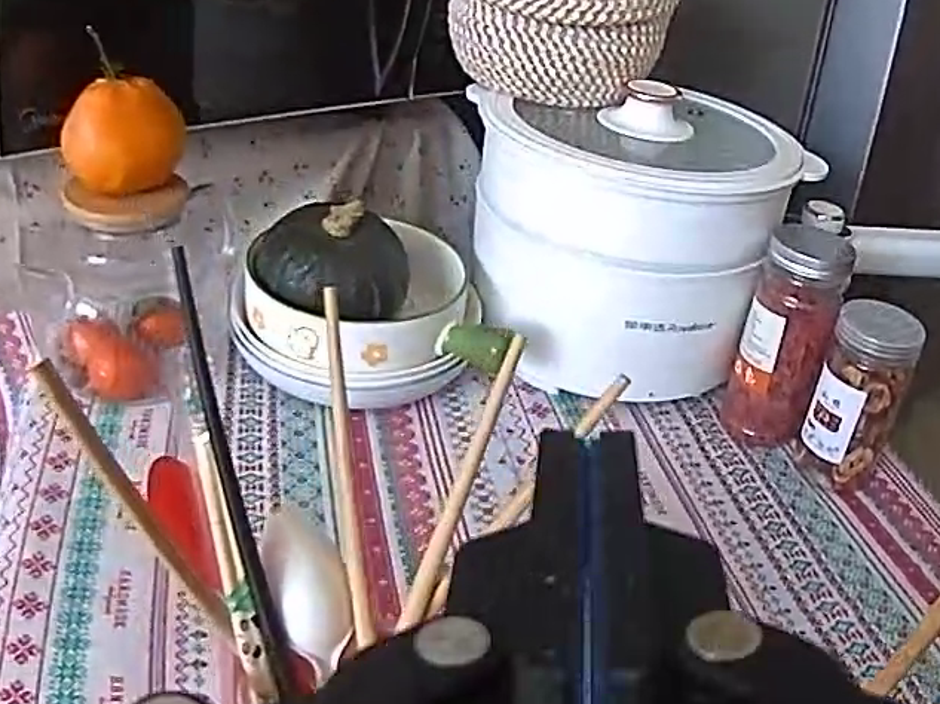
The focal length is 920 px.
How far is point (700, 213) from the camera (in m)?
0.55
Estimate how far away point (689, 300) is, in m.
0.58
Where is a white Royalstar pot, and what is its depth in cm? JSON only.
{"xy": [628, 220], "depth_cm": 55.4}
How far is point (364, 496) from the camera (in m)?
0.50
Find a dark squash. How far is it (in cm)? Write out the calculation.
Pixel: (315, 247)
Endpoints: (247, 260), (407, 260)
Apparent span = 407 - 247 = 160 px
Physical span ~ 10.3 cm
Distance from the camera = focal length * physical span / apparent span = 920 * 10.3 / 160 = 59.2 cm
